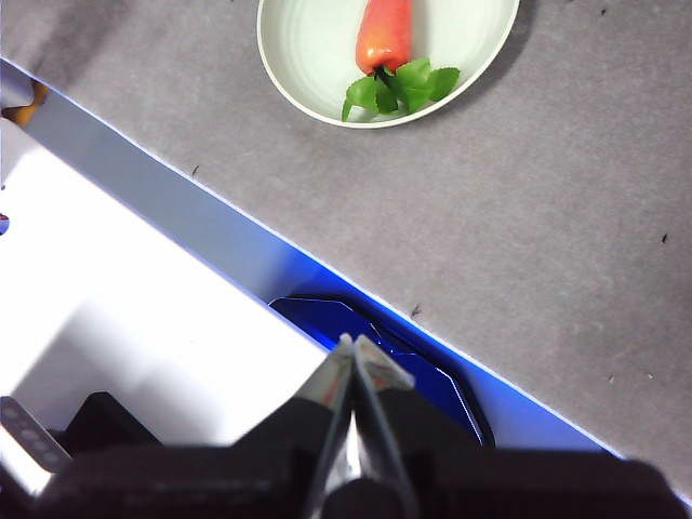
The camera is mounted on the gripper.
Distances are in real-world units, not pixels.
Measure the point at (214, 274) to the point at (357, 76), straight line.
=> approx. 193 millimetres
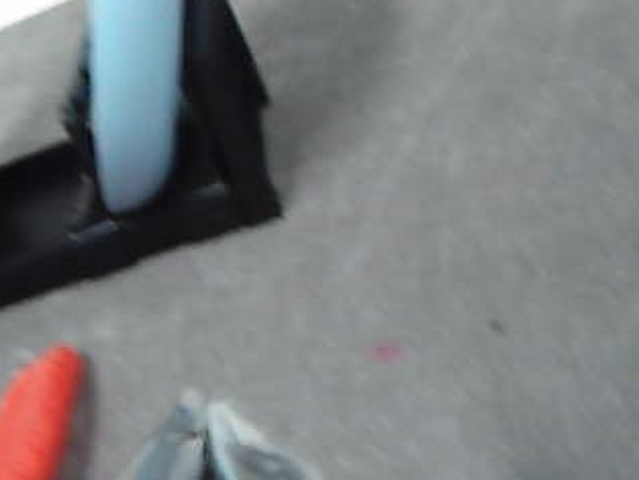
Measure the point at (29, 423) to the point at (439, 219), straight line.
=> approx. 173 millimetres
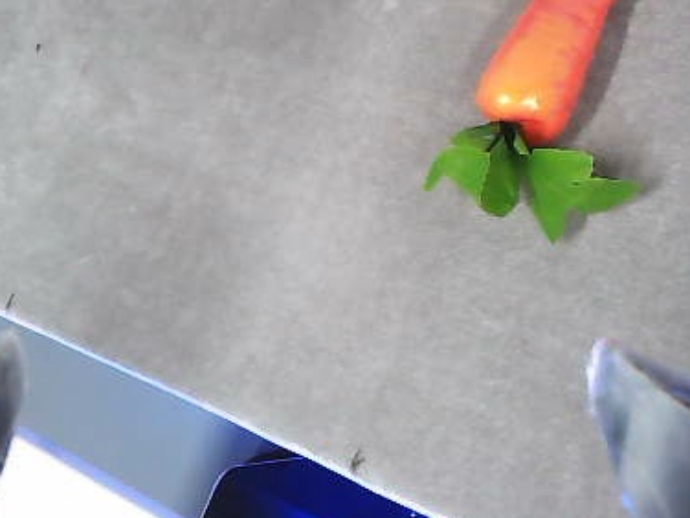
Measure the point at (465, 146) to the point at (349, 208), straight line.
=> approx. 80 millimetres
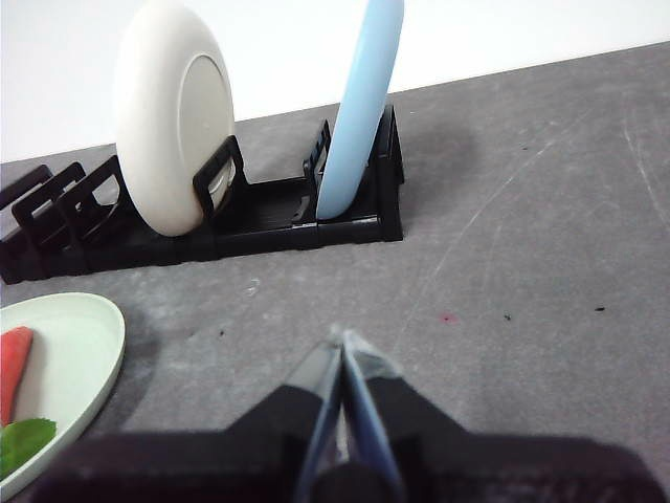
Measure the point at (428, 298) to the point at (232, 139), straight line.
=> approx. 262 millimetres
